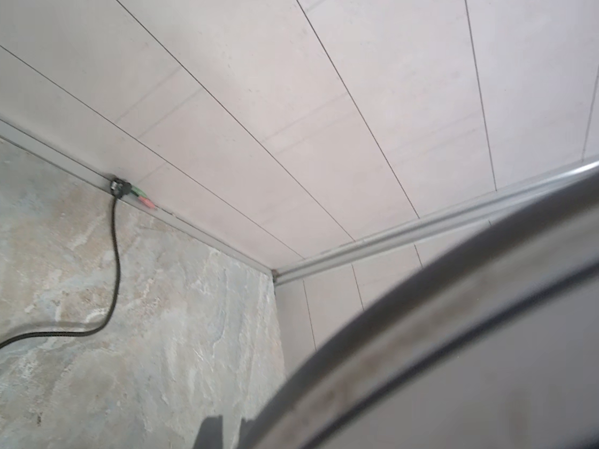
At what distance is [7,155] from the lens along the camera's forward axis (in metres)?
0.344

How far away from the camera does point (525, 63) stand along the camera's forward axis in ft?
1.633

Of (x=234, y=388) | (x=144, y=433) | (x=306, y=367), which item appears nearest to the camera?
(x=306, y=367)

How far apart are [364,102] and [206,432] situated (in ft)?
1.530

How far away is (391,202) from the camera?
0.727 m

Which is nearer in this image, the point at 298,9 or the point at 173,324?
the point at 298,9

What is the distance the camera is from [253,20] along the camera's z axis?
1.192 feet

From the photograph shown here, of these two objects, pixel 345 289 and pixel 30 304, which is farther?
pixel 345 289

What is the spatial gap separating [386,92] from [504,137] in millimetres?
231

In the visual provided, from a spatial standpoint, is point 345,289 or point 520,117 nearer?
point 520,117

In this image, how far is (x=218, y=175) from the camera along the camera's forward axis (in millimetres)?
556

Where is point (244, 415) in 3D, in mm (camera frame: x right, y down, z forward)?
(-95, 294, 581)

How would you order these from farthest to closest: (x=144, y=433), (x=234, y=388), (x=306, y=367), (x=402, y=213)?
(x=402, y=213) > (x=234, y=388) > (x=144, y=433) > (x=306, y=367)

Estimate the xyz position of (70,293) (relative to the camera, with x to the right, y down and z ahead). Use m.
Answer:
(-0.261, 0.074, 0.364)

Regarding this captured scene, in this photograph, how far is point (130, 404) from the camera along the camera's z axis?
39.1 cm

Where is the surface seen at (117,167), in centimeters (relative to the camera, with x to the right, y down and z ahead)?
(-26.9, -7.9, 48.6)

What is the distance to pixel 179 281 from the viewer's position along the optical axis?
0.541m

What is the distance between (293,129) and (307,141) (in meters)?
0.035

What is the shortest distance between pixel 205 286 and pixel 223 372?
13.5cm

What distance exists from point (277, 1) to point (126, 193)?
0.318 m

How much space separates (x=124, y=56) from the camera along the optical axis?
13.99 inches

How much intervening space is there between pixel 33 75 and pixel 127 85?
99 mm

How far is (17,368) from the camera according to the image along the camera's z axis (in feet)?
0.953
